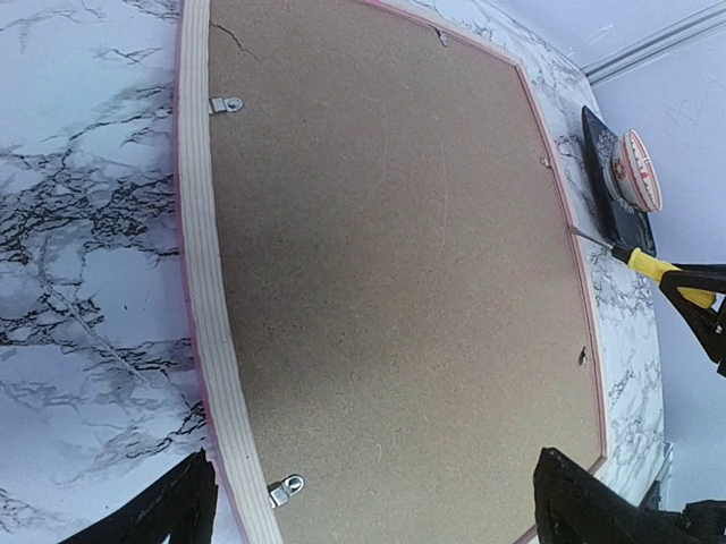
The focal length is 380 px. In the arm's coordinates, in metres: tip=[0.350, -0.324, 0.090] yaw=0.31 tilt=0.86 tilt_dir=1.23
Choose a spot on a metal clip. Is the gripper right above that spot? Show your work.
Metal clip: pixel (284, 490)
Spot straight below the gripper: (280, 436)
Offset right in the picture: about 0.001 m
Offset up in the picture: about -0.024 m
Picture right, in the arm's axes = (cos(yaw), sin(yaw)) = (cos(0.31), sin(0.31)) = (0.952, 0.305)
Picture up, in the arm's axes = (-sin(yaw), cos(yaw)) = (-0.305, 0.952)
Move = offset right * picture right + offset up * picture up = 0.001 * (0.952, 0.305) + (-0.024) * (-0.305, 0.952) = (0.008, -0.023) m
Target = tip + move = (0.350, -0.324) + (0.008, -0.023) = (0.358, -0.347) m
Length of the move = sqrt(0.008^2 + (-0.023)^2) = 0.024 m
Lined up (within 0.02 m)? 0.024 >= 0.02, so no
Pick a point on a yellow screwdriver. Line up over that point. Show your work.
Yellow screwdriver: pixel (636, 260)
Spot straight below the gripper: (280, 436)
Offset right in the picture: about 0.264 m
Offset up in the picture: about 0.100 m
Picture right, in the arm's axes = (cos(yaw), sin(yaw)) = (cos(0.31), sin(0.31)) = (0.952, 0.305)
Picture up, in the arm's axes = (-sin(yaw), cos(yaw)) = (-0.305, 0.952)
Move = offset right * picture right + offset up * picture up = 0.264 * (0.952, 0.305) + 0.100 * (-0.305, 0.952) = (0.221, 0.176) m
Target = tip + move = (0.350, -0.324) + (0.221, 0.176) = (0.571, -0.148) m
Length of the move = sqrt(0.221^2 + 0.176^2) = 0.283 m
Lined up already (within 0.02 m)? 0.283 >= 0.02, so no
